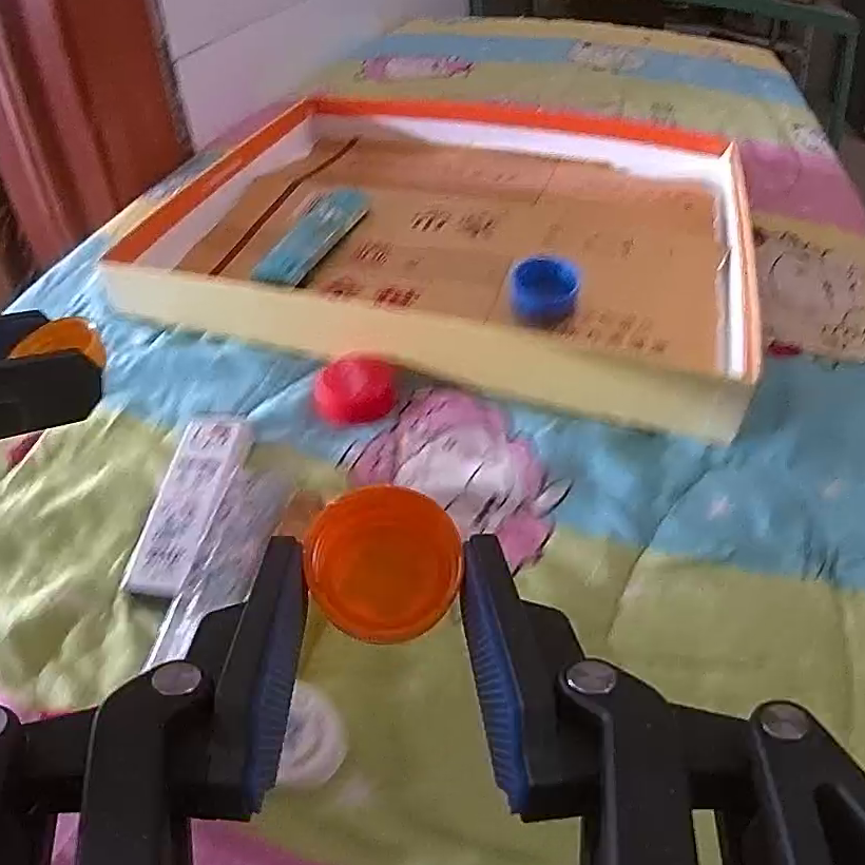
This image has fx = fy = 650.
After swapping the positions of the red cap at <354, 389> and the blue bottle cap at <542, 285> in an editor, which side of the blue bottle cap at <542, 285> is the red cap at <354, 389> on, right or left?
Right
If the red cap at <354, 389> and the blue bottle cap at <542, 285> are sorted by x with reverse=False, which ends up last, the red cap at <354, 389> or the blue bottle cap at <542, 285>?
The blue bottle cap
